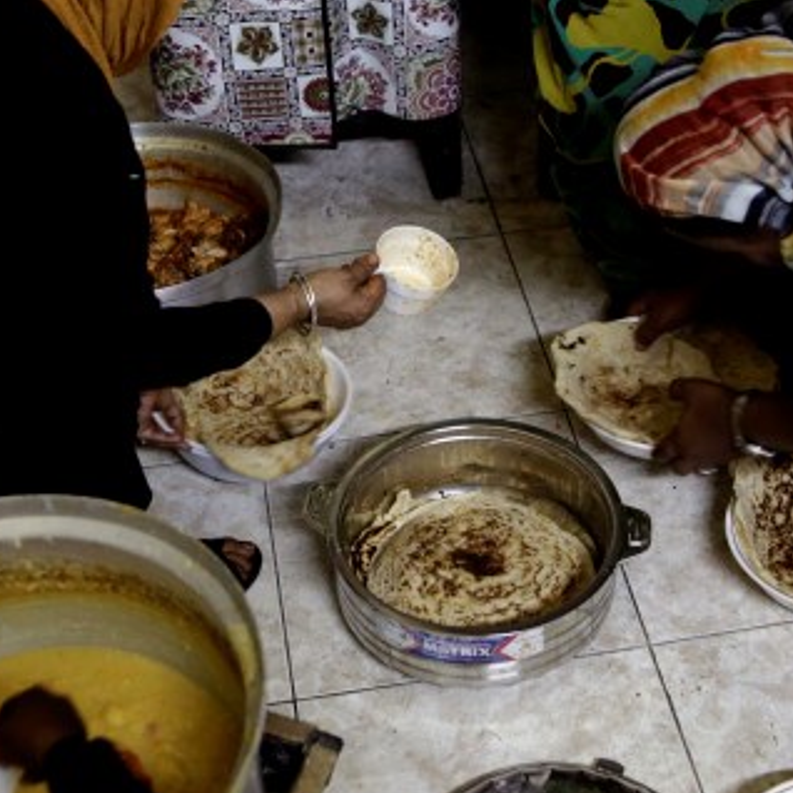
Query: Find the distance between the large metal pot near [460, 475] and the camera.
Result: 1992 mm from the camera.
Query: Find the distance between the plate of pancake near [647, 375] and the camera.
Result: 2084 mm from the camera.
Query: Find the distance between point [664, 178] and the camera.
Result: 1583 mm from the camera.
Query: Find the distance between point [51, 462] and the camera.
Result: 1678 mm from the camera.
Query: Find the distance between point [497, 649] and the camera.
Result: 1735 mm from the camera.
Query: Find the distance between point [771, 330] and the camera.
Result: 2084 mm from the camera.
